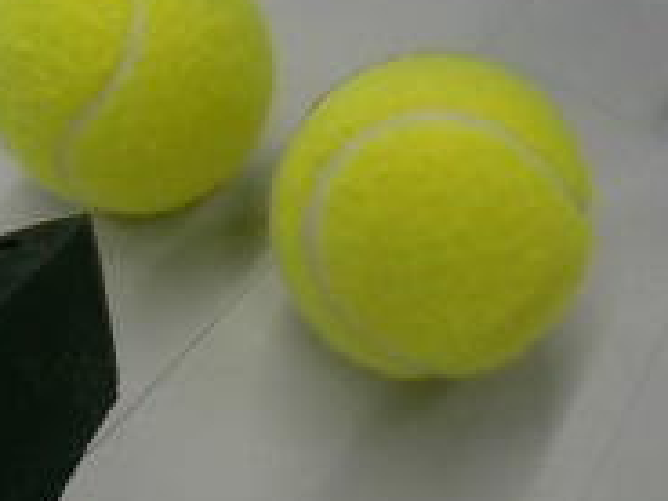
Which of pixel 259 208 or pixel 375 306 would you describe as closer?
pixel 375 306

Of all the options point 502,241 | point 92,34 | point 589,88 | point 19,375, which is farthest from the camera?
point 589,88

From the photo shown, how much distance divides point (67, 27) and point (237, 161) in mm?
47

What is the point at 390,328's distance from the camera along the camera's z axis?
0.473 ft

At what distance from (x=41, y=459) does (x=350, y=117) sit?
0.282 ft

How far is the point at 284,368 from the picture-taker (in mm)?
179

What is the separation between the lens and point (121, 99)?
0.163 metres

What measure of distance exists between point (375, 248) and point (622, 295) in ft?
0.299

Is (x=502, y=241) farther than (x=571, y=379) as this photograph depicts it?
No

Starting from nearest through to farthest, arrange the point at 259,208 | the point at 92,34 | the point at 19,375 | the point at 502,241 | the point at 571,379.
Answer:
the point at 19,375
the point at 502,241
the point at 92,34
the point at 571,379
the point at 259,208

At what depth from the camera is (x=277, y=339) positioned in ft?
0.605

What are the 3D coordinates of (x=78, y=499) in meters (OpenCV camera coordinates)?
(-0.050, 0.049, 0.156)

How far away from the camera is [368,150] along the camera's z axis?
0.141m

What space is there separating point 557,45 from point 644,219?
0.080 metres

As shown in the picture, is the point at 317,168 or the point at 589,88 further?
the point at 589,88

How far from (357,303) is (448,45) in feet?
0.477

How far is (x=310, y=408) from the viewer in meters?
0.173

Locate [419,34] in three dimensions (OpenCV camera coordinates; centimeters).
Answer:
(2.9, -7.1, 26.6)

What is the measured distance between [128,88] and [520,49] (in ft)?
0.491

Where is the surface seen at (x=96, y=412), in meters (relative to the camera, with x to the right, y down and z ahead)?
(-0.028, 0.019, 0.094)

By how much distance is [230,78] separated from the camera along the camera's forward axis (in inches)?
6.86

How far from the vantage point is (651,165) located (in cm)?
23.3

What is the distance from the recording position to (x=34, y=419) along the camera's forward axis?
0.269 feet
